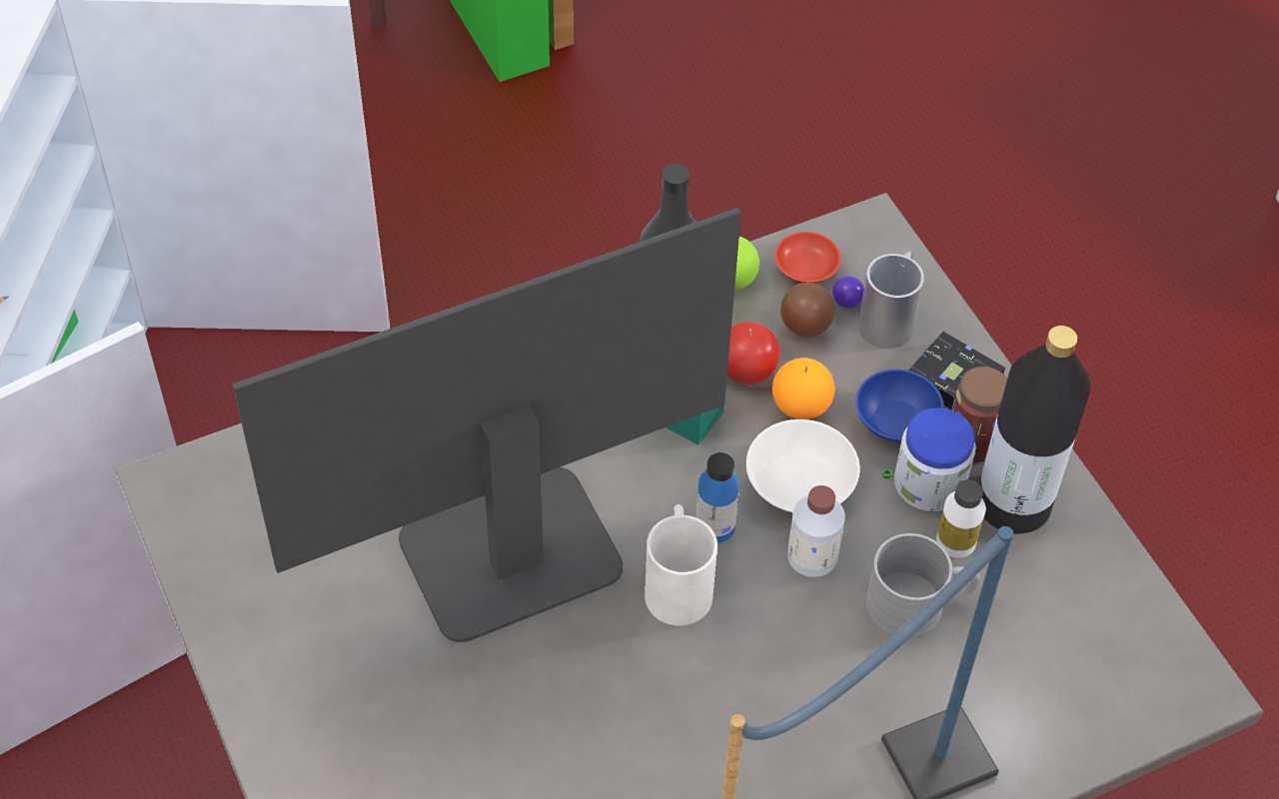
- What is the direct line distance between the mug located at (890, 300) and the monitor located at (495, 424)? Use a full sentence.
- The mug located at (890, 300) and the monitor located at (495, 424) sit about 0.58 meters from each other.
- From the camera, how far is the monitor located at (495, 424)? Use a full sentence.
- In camera coordinates, the monitor located at (495, 424) has a depth of 2.13 meters.
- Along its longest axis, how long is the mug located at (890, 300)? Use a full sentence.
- The longest visible dimension of the mug located at (890, 300) is 0.12 meters.
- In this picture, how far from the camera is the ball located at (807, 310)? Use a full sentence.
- Seen from the camera, the ball located at (807, 310) lies at a depth of 2.51 meters.
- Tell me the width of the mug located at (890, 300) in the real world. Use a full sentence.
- The real width of the mug located at (890, 300) is roughly 0.07 meters.
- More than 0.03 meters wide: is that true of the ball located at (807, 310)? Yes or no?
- yes
